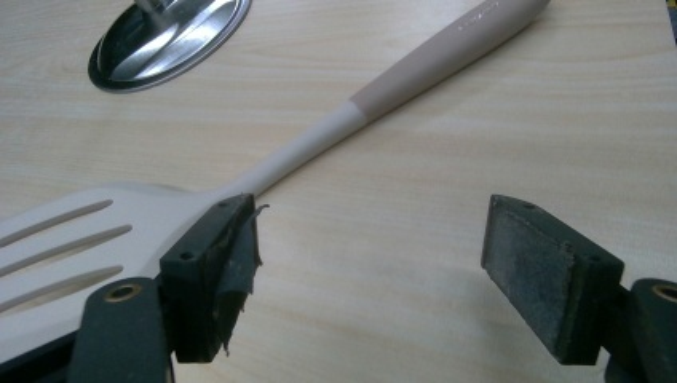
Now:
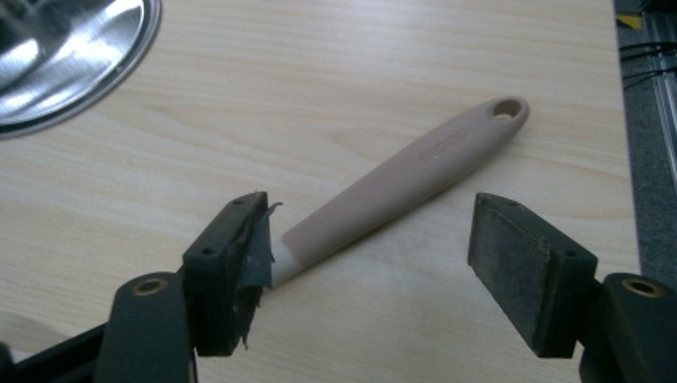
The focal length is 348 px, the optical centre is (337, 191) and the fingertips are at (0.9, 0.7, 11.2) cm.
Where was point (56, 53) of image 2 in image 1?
[178, 36]
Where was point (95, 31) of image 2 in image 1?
[203, 18]
